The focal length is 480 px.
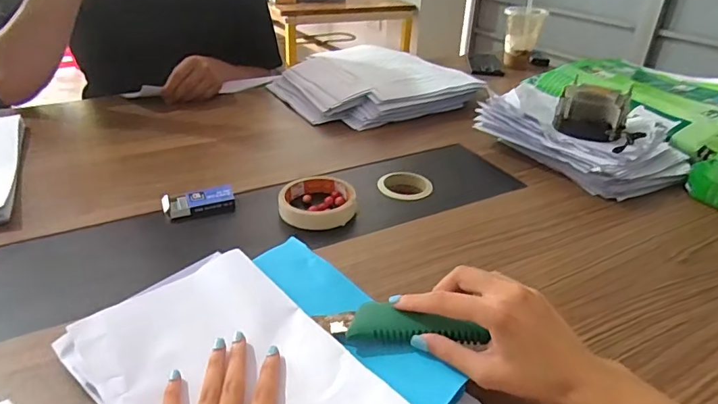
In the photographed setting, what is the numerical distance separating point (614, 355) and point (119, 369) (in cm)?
38.6

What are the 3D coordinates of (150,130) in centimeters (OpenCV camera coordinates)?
(-32.9, -11.2, 75.5)

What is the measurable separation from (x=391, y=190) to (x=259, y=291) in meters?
0.27

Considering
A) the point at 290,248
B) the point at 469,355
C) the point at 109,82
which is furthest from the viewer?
the point at 109,82

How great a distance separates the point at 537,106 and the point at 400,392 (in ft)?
1.83

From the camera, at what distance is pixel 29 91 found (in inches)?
29.73

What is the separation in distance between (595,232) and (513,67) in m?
0.63

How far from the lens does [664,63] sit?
53.46 inches

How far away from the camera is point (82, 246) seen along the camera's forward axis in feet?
1.65

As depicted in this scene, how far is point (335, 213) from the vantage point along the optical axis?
53.4 cm

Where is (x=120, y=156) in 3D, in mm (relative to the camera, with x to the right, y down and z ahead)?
(-331, -63, 663)

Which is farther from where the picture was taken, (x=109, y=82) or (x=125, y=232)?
(x=109, y=82)

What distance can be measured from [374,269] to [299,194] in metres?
0.15

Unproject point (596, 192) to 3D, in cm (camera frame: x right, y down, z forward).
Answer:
(30.0, -1.2, 60.9)

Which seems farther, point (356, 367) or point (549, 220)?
point (549, 220)

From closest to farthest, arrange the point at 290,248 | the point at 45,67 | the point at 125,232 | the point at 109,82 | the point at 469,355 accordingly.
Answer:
the point at 469,355 < the point at 290,248 < the point at 125,232 < the point at 45,67 < the point at 109,82

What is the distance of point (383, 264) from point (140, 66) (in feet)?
2.90

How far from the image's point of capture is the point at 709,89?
766mm

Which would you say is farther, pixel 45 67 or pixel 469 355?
pixel 45 67

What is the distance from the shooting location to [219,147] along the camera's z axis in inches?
28.79

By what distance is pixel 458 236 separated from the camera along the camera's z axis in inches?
21.58

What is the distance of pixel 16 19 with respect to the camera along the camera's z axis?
713mm

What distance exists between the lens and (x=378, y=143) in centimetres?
74.5
